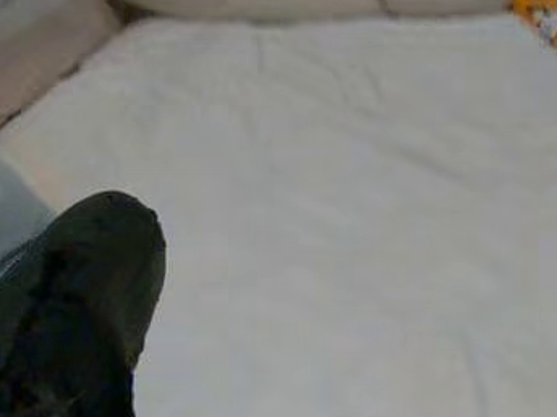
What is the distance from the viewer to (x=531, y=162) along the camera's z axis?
2.136 feet

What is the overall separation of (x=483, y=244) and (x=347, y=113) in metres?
0.30

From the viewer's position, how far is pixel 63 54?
0.94 m

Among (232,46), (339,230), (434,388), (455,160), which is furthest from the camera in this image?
(232,46)

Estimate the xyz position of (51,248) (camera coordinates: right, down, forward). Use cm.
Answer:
(-2.7, 0.5, 8.2)

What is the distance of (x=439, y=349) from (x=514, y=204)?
212 mm

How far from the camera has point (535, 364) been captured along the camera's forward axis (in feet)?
1.35

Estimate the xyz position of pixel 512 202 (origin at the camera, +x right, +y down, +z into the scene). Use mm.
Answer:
(213, -5, 584)

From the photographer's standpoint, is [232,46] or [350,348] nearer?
[350,348]

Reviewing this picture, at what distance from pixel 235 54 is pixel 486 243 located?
562 mm

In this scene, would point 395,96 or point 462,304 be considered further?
point 395,96

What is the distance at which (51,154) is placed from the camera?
27.72 inches

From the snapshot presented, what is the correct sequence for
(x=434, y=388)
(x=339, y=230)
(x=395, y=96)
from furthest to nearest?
(x=395, y=96)
(x=339, y=230)
(x=434, y=388)

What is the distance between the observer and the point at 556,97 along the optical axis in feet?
2.62

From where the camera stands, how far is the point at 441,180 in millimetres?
625

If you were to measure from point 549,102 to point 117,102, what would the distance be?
534mm

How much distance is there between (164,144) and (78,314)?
65.2 centimetres

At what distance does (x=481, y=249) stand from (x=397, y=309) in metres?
0.11

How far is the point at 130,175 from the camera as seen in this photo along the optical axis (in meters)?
0.66

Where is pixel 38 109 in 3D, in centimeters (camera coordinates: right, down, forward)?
(-28.9, -12.1, 81.7)

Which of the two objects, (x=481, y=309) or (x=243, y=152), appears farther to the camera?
(x=243, y=152)

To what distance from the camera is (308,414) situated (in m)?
0.38

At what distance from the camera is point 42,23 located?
918mm
